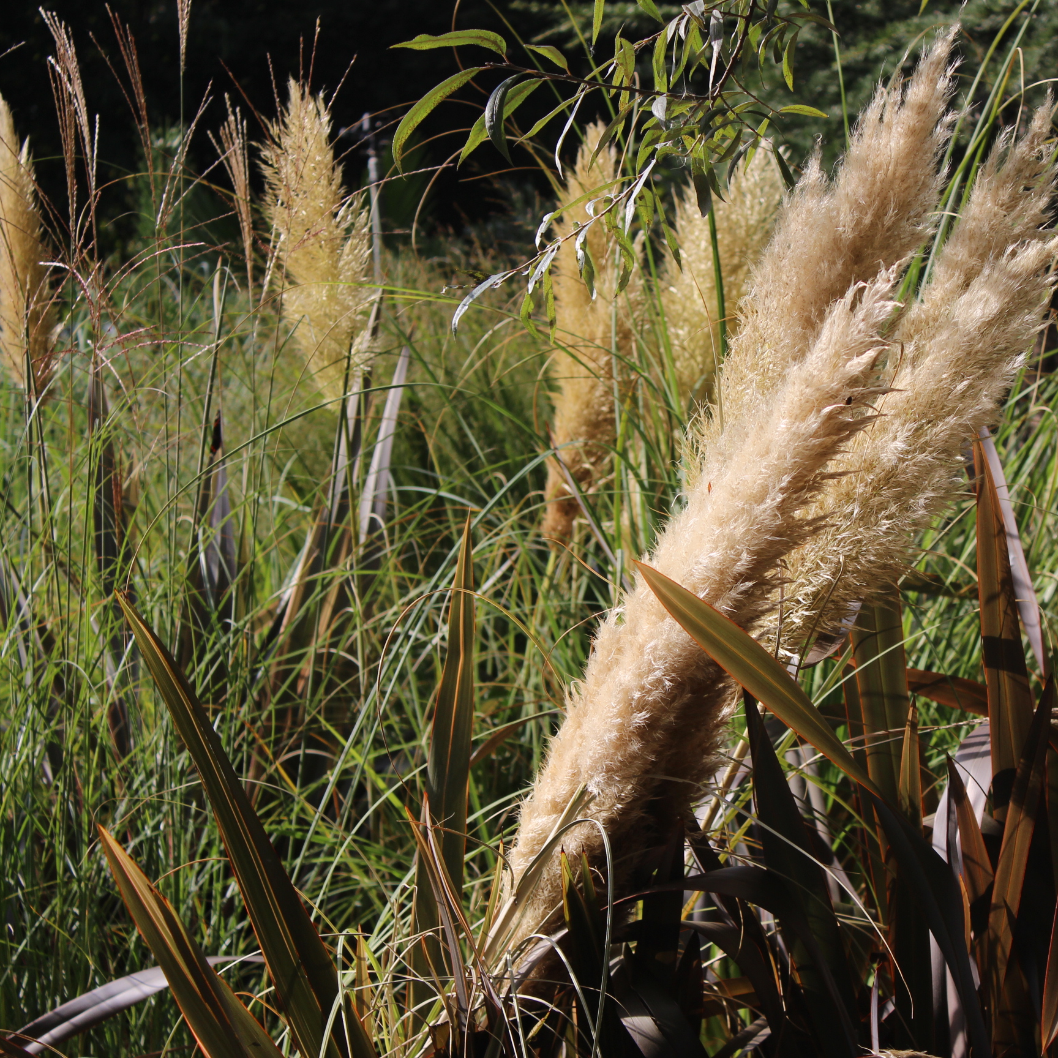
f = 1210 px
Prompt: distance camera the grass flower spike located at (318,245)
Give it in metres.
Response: about 1.658 metres

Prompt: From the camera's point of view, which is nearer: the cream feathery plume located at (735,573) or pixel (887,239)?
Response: the cream feathery plume located at (735,573)

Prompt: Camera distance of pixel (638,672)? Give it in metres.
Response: about 0.911 metres

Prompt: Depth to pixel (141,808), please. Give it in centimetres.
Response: about 144.2 centimetres

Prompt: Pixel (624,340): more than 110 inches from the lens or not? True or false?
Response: false

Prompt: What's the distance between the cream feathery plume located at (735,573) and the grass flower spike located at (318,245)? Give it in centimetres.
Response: about 102.3 centimetres

